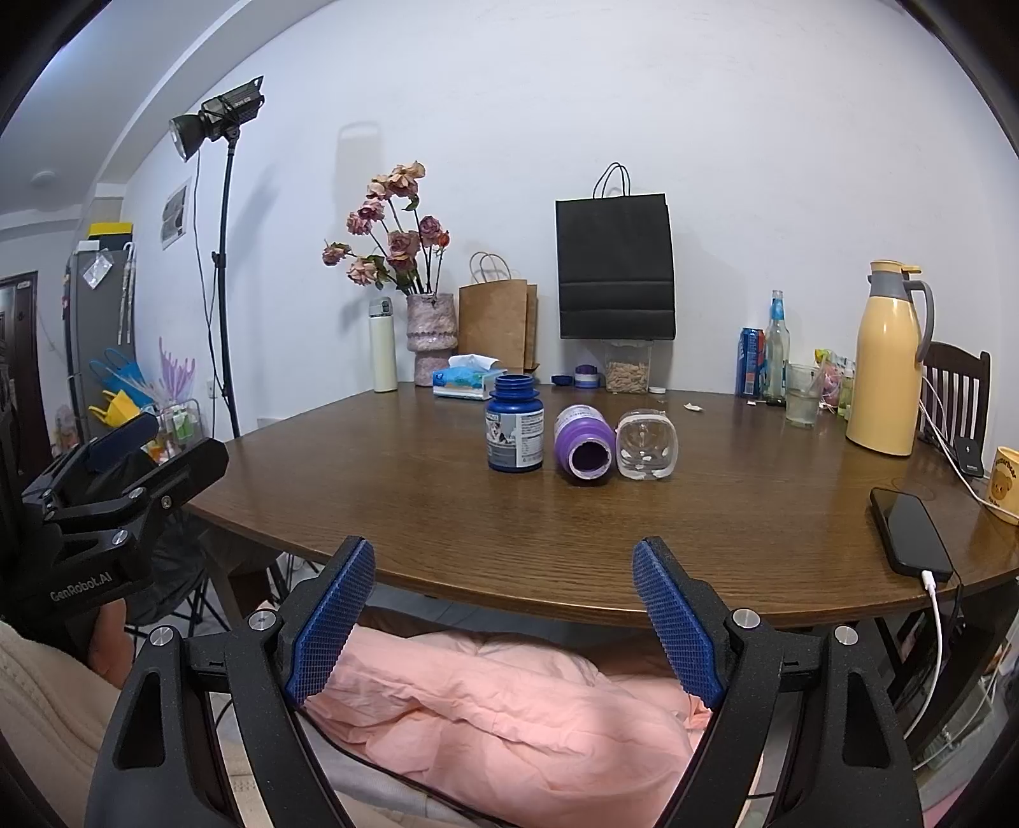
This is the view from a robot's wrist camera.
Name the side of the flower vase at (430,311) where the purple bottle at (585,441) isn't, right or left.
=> left
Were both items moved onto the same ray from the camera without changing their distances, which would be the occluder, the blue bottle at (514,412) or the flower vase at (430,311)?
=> the blue bottle
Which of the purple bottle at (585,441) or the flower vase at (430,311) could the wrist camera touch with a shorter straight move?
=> the purple bottle
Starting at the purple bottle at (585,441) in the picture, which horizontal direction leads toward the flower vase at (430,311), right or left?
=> left
